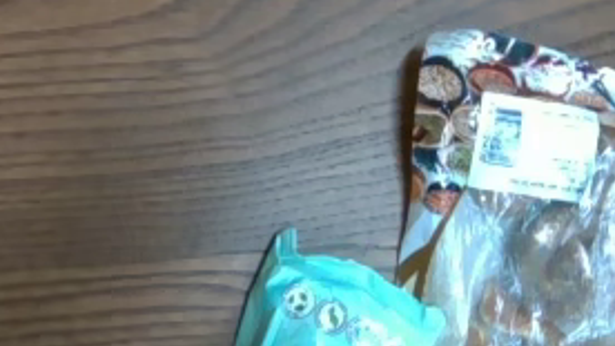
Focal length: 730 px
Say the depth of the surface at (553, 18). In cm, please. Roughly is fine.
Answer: 34 centimetres.
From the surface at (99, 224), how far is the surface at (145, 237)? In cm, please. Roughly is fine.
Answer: 2 centimetres.
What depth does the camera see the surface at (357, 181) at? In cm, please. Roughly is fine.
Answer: 33 centimetres.
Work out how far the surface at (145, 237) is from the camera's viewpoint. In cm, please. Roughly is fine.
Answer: 31 centimetres.
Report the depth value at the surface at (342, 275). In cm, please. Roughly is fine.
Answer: 30 centimetres.
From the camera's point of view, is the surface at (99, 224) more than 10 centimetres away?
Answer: Yes.
